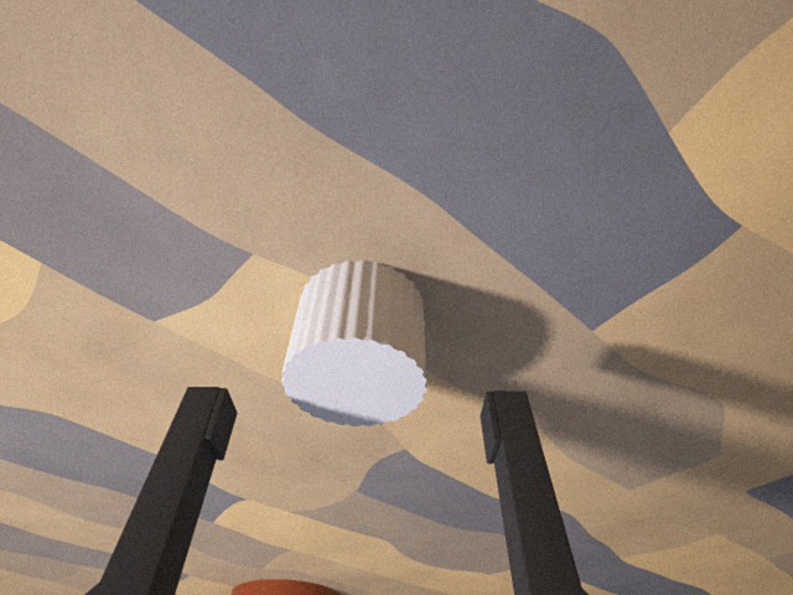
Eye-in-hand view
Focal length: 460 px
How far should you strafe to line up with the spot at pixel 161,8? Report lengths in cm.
3.7 centimeters left or so.

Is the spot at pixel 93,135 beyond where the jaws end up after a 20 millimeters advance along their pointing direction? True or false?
True.

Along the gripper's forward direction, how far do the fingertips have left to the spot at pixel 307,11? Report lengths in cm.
I'd say 3.5 centimeters.

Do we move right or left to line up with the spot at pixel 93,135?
The spot at pixel 93,135? left.

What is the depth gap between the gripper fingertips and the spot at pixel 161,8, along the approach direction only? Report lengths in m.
About 0.036 meters along the axis.

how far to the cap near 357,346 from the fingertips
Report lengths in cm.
Around 2.2 centimeters to the cap near 357,346.

